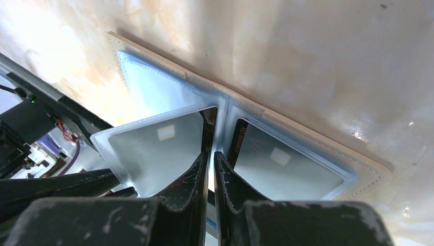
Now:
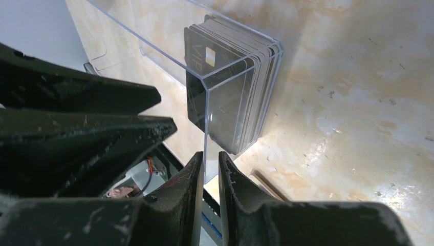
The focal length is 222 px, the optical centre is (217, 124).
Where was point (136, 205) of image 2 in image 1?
on the gripper
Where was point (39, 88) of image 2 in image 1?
out of view
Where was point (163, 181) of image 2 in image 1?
[94, 151]
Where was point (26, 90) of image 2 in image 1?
out of view
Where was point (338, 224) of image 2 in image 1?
on the gripper
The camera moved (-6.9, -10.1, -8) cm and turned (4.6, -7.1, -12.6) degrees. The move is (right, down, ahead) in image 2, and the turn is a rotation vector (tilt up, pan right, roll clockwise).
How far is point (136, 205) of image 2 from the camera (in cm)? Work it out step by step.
Match in image 1: it moves with the camera, so can't triangulate
Depth ≈ 3.3 cm
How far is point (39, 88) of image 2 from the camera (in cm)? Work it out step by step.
Match in image 1: out of view, so can't triangulate
Depth ≈ 12.3 cm
